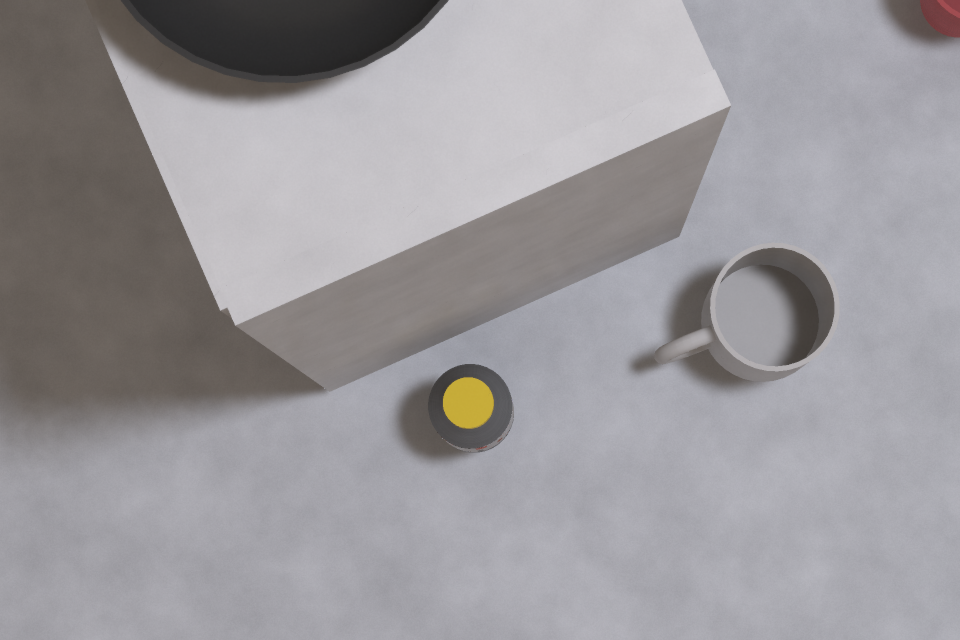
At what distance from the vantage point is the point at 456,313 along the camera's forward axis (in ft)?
5.06

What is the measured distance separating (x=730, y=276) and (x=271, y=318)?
0.53 metres

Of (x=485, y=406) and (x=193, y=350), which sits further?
(x=193, y=350)

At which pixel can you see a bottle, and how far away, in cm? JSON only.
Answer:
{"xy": [471, 408], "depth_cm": 155.5}

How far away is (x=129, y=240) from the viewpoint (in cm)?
168.5

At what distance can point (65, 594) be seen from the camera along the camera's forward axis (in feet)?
5.47

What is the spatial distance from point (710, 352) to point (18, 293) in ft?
1.45

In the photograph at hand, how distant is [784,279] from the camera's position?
166.6cm

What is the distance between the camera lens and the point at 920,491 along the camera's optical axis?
1657mm

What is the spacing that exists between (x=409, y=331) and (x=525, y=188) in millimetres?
357

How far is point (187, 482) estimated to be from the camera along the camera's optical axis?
1.67 metres

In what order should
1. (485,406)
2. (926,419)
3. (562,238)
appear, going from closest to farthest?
(562,238) → (485,406) → (926,419)

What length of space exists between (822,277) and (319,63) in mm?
519

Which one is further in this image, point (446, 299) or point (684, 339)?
point (684, 339)

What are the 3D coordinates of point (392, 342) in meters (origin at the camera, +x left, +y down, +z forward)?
(0.051, 0.013, 1.544)

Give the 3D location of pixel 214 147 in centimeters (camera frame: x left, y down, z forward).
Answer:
(11.9, -7.8, 118.6)

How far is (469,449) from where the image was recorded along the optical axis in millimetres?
1610

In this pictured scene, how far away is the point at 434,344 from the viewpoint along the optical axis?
1.67 m
